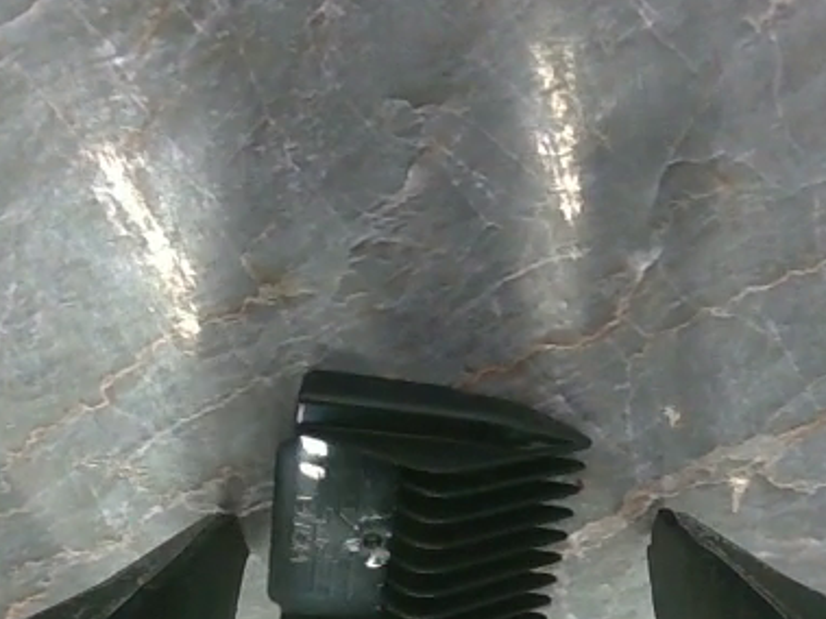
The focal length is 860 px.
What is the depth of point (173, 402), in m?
0.142
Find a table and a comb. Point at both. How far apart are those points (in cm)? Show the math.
Table: pixel (811, 151), depth ≈ 12.7 cm
Comb: pixel (419, 522), depth ≈ 14.0 cm
Offset across the image ≈ 8.2 cm
Depth offset = 14.0 − 12.7 = 1.3 cm
Distance = √(offset across the image² + depth offset²) = √(8.2² + 1.3²) = 8.3 cm
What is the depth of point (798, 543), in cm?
15.8
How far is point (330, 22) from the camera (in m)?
0.117
